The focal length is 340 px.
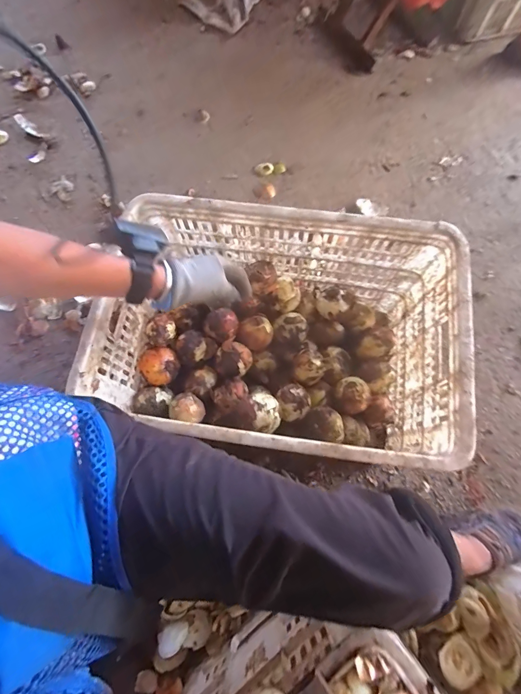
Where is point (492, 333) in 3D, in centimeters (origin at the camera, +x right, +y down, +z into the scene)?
(50.3, -3.0, 73.2)

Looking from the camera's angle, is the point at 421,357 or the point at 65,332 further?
the point at 65,332

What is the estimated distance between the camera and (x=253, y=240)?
1.887ft

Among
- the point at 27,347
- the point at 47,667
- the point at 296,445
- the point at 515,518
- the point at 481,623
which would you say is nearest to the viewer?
the point at 47,667

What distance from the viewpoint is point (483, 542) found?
0.55 m

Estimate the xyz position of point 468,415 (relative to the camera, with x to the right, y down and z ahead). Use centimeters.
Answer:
(25.4, 8.4, 41.3)

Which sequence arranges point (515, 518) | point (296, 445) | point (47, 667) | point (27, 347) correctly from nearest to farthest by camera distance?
1. point (47, 667)
2. point (296, 445)
3. point (515, 518)
4. point (27, 347)

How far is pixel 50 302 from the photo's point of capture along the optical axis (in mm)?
739

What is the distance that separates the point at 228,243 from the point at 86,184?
502 mm

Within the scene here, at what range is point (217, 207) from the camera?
527 millimetres

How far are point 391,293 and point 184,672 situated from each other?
2.493ft

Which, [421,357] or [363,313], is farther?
[363,313]

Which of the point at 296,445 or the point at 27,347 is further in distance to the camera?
the point at 27,347

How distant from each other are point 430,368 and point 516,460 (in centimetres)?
32.1

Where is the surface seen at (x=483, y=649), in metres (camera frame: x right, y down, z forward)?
(0.342, 0.464, 0.517)

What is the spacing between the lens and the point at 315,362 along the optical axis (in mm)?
631

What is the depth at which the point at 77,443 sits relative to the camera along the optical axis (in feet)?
1.09

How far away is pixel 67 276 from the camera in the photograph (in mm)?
350

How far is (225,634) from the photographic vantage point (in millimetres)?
562

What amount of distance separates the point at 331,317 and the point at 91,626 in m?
0.55

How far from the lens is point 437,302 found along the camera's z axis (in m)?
0.52

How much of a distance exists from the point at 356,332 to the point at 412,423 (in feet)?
0.64

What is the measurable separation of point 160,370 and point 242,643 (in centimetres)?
45.2
